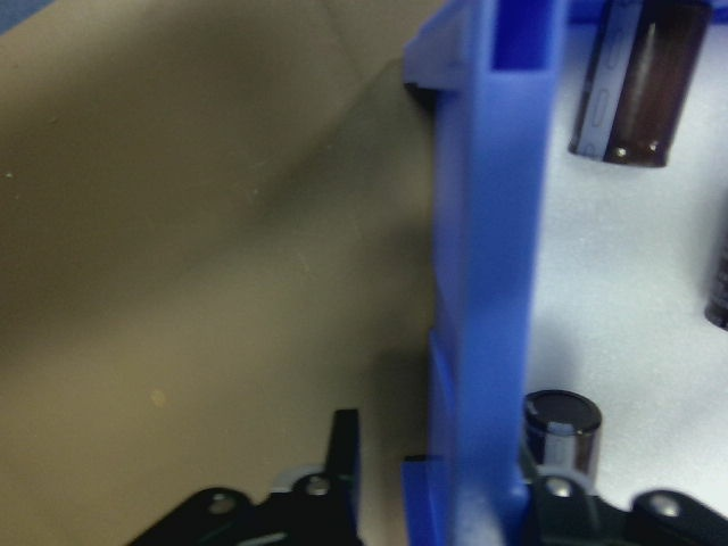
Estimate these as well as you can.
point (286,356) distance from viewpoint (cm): 24
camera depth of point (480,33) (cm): 8
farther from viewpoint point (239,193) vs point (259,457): point (259,457)
